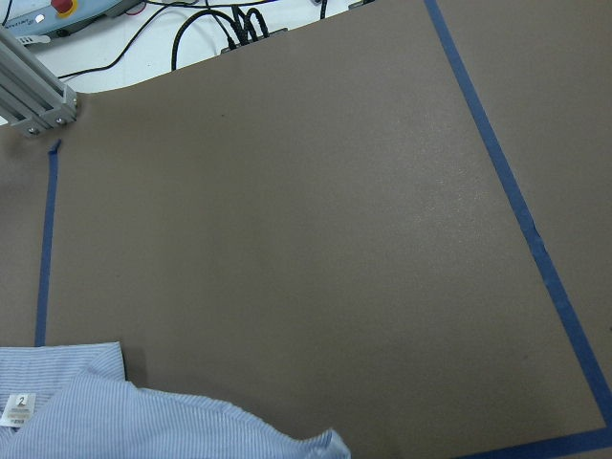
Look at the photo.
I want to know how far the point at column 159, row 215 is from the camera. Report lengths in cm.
39
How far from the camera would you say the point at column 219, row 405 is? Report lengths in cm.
30
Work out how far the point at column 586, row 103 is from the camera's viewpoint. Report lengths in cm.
34
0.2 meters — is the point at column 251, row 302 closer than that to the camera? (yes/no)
No
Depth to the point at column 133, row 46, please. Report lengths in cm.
66
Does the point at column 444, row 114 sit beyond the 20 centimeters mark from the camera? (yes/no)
Yes
